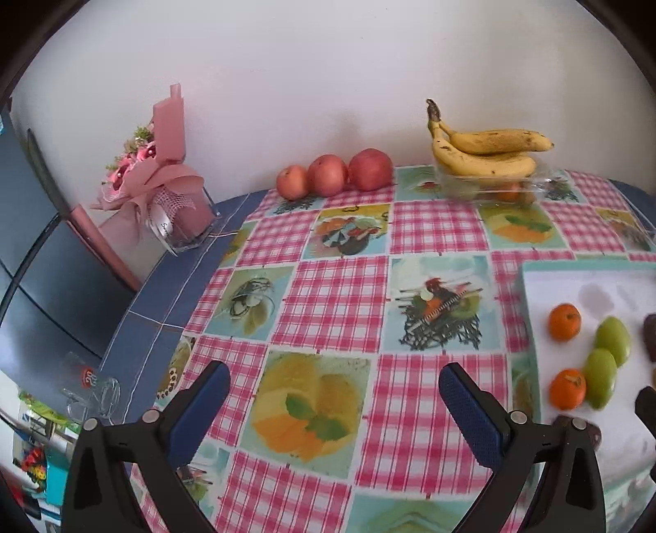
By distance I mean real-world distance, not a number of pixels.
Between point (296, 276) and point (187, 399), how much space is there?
26.7 centimetres

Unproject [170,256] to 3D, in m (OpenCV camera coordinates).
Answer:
(-0.403, -0.081, 0.532)

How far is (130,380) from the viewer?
31.1 cm

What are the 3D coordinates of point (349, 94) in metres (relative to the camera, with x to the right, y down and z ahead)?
(0.032, -0.357, 0.360)

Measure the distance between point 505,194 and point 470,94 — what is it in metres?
0.201

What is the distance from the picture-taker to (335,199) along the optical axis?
1.419 feet

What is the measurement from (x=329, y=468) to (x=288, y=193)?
0.446 m

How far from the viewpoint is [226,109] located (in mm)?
419

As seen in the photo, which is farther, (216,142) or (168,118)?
(216,142)

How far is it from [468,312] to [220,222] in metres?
0.534

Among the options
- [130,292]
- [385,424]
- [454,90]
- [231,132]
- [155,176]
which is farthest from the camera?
[130,292]

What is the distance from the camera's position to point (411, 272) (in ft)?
0.908

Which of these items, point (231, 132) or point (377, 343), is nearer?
point (377, 343)

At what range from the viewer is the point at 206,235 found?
51.0 cm

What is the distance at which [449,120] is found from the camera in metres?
0.345

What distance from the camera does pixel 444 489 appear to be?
0.135 m

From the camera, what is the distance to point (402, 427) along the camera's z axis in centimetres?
18.1
